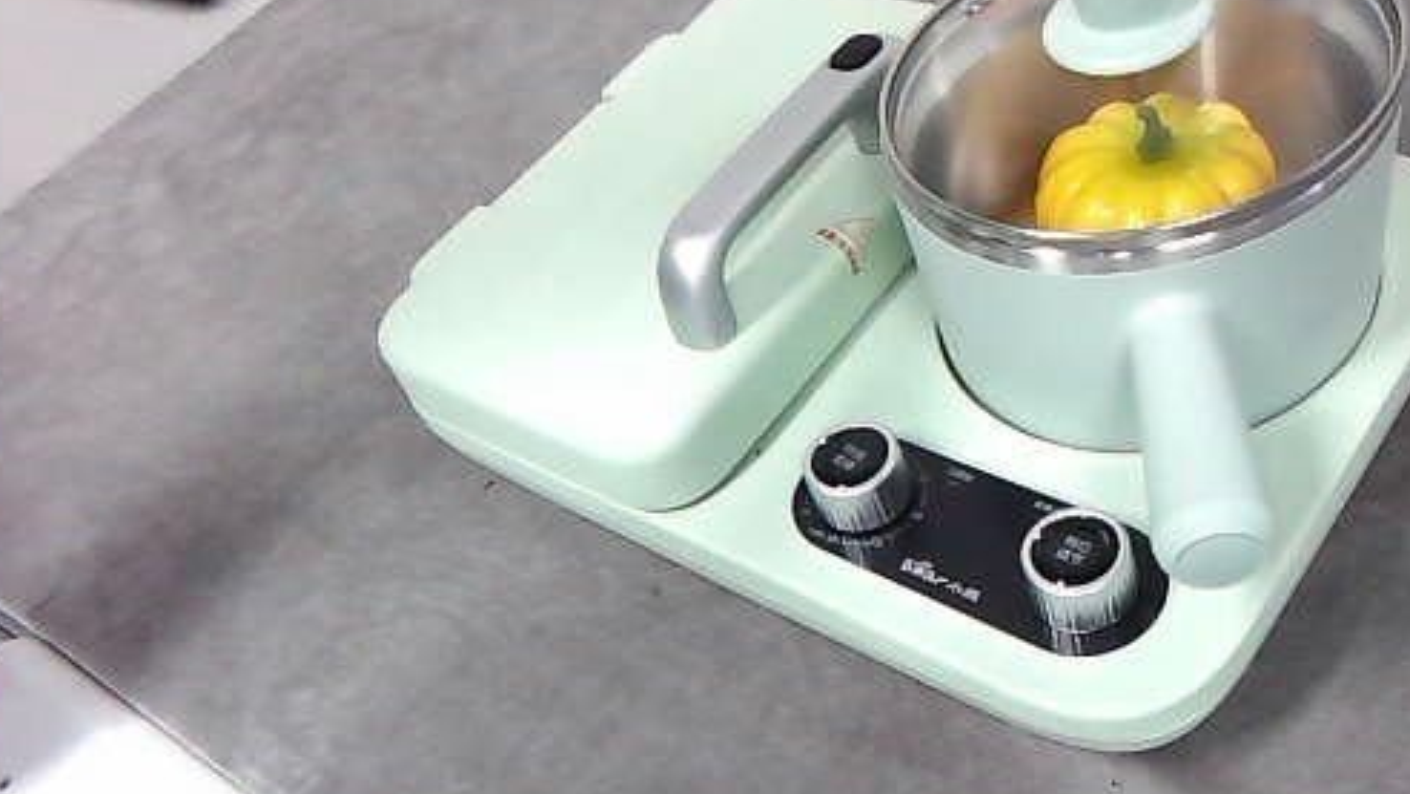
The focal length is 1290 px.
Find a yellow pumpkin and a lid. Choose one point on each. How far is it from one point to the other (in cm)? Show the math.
Yellow pumpkin: at (1150, 161), depth ≈ 42.6 cm
Lid: at (1259, 12), depth ≈ 40.7 cm
Gap in the image plane ≈ 5.1 cm
Depth gap = 42.6 - 40.7 = 1.9 cm
Straight-line distance = √(gap in the image plane² + depth gap²) = √(5.1² + 1.9²) = 5.4 cm
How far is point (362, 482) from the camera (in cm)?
58.1
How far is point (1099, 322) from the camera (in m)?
0.374
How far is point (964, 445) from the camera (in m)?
0.443
